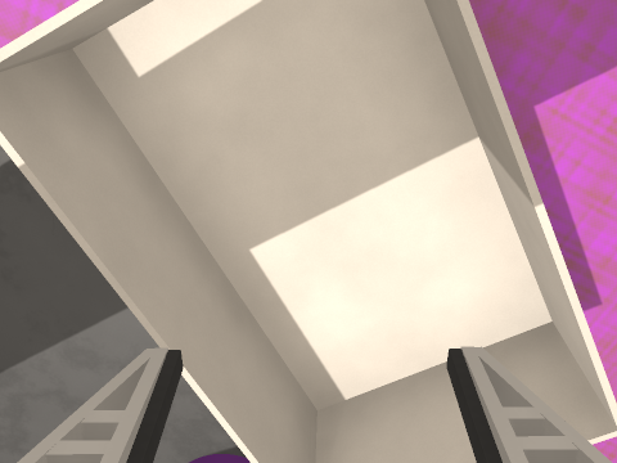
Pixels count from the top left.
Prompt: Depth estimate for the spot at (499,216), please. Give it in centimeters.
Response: 25.8

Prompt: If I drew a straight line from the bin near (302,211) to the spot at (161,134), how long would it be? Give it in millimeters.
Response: 72

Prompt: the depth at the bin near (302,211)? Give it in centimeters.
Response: 26.2

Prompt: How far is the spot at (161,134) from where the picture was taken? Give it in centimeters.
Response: 24.9

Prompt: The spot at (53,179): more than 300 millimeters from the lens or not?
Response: Nope.

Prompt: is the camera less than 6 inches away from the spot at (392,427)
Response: Nope.

